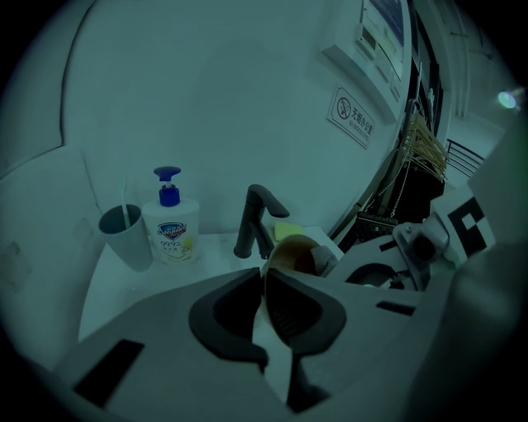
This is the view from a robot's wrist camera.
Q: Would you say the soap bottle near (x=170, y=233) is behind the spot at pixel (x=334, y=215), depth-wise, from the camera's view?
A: Nope
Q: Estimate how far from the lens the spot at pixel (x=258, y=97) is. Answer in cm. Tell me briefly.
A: The distance between the lens and the spot at pixel (x=258, y=97) is 20.9 centimeters.
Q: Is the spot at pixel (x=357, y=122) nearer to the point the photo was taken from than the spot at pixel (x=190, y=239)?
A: Nope
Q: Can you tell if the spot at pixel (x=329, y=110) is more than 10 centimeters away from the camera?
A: Yep
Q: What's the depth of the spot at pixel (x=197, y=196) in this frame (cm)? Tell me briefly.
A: The camera is separated from the spot at pixel (x=197, y=196) by 28.0 centimeters.
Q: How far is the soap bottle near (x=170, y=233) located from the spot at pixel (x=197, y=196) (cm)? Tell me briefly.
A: Straight-line distance, the soap bottle near (x=170, y=233) to the spot at pixel (x=197, y=196): 12.8 centimeters.
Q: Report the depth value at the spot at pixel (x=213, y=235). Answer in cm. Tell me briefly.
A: The estimated depth of the spot at pixel (x=213, y=235) from the camera is 31.3 centimeters.
